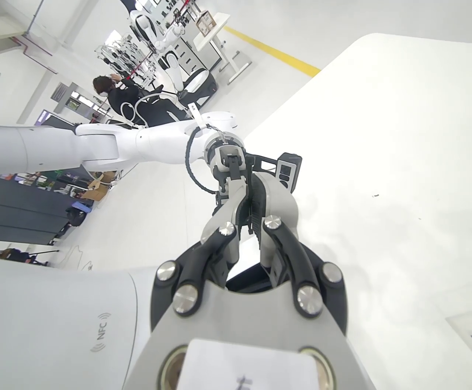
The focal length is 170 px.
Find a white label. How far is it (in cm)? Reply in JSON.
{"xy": [212, 365], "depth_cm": 4.5}
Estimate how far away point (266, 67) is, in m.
2.235
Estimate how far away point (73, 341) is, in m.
0.185
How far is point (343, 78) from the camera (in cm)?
54.5
